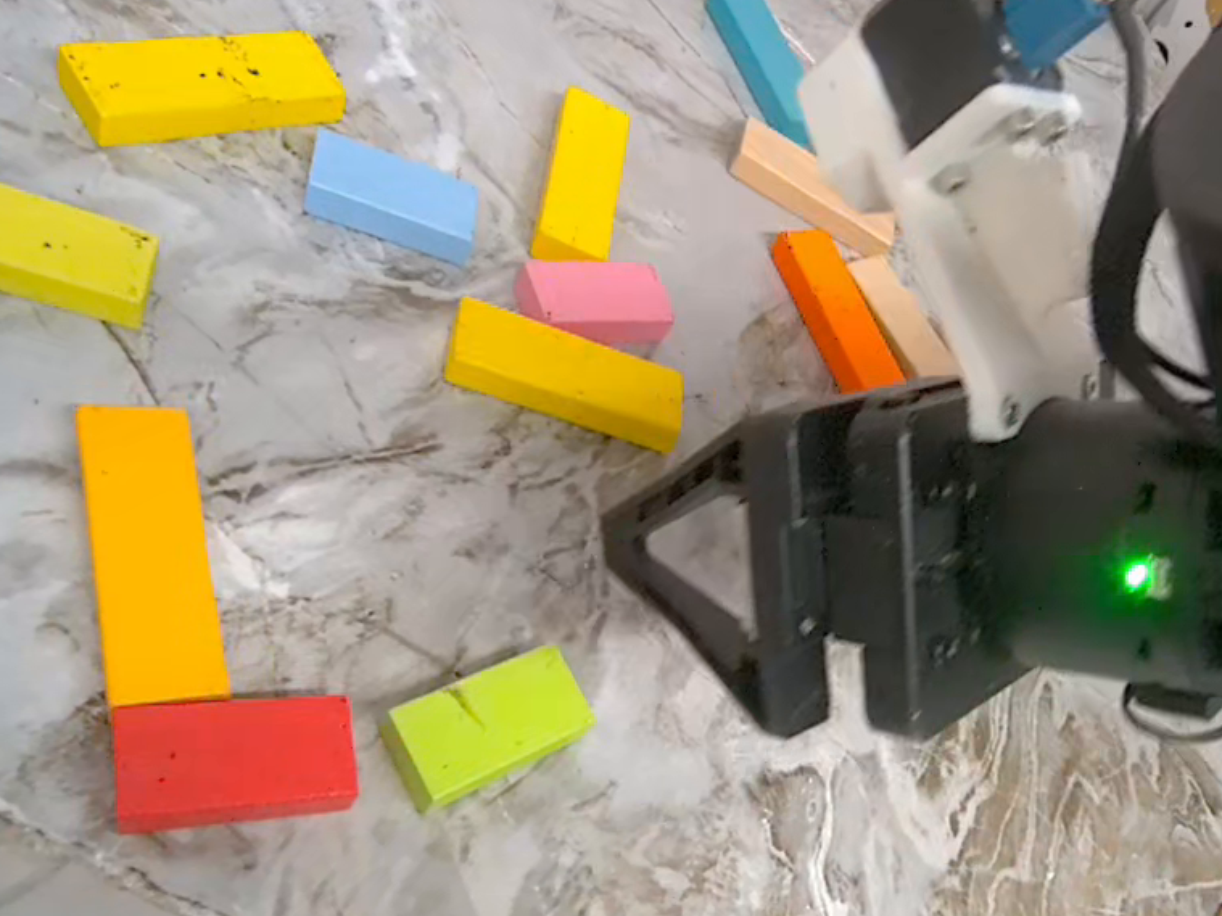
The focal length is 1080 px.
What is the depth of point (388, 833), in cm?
32.4
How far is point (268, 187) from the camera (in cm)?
39.8
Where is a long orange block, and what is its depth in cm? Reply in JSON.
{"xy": [828, 295], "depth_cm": 50.3}
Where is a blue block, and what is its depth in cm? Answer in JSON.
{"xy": [377, 195], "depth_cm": 40.0}
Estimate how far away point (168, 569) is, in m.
0.31
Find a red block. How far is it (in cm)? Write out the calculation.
Pixel: (205, 759)
Edge pixels: (230, 701), (238, 821)
Size in pixels = √((238 - 230)² + (821 - 701)²) = 120 px
Real size ≈ 3.2 cm
Depth = focal length × real size / size in pixels = 1080 × 3.2 / 120 = 28.8 cm
